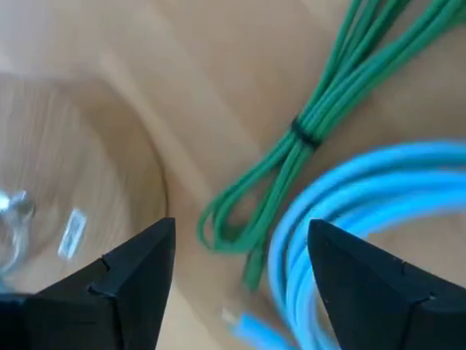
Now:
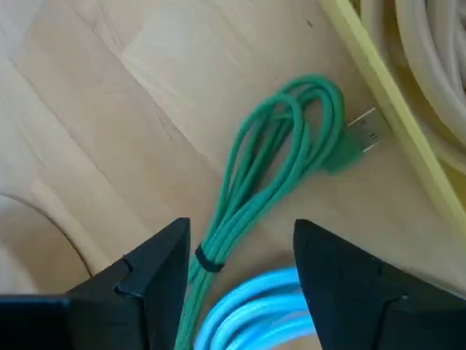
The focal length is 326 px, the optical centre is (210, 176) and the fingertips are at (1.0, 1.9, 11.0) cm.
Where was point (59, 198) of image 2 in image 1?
[131, 74]
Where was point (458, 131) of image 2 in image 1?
out of view
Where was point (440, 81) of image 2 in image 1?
out of view
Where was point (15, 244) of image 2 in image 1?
[87, 110]
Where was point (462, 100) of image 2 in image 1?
out of view
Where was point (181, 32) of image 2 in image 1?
out of view
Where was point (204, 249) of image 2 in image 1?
[302, 122]
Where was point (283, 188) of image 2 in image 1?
[412, 47]
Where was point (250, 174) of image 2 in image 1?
[371, 32]
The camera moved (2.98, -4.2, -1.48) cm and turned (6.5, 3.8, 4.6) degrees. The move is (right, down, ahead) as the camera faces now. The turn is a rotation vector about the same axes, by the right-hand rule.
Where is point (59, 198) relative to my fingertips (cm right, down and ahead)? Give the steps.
Same point in image 1: (131, 74)
Lens distortion: small
With the camera's turn undone = (131, 74) rotated by (-6.5, -3.8, -4.6) degrees = (104, 119)
Parallax in y = 119 - 198 = -79 px
Pixels from centre = 119 - 176 = -57 px
Depth = (focal length * move down - pixels from centre * move ahead) / parallax = (326 * (-4.2) - (-57) * (-1.48)) / (-79) = (-1369.2 - 84.36) / (-79) = -1453.56 / (-79) = 18.4 cm
Right of the camera = (x - centre x) * depth / focal length = (59 - 210) * 18.4 / 326 = -8.5 cm
Down from the camera = (y - centre y) * depth / focal length = (198 - 176) * 18.4 / 326 = 1.2 cm
Offset = (right, down, depth) - fingertips = (-8.5, 1.2, 18.4) - (1.0, 1.9, 11.0) = (-9.5, -0.7, 7.4) cm
If I closed now, would that point be between the fingertips? no
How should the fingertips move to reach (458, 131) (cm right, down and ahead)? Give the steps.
Same point in image 1: out of view, so can't triangulate
Depth ≈ 10.8 cm
Right of the camera = (x - centre x) * depth / focal length = (458 - 210) * 10.8 / 326 = 8.2 cm
Down from the camera = (y - centre y) * depth / focal length = (131 - 176) * 10.8 / 326 = -1.5 cm
Offset = (right, down, depth) - fingertips = (8.2, -1.5, 10.8) - (1.0, 1.9, 11.0) = (7.2, -3.4, -0.2) cm
If I closed now, would that point be between the fingertips? no
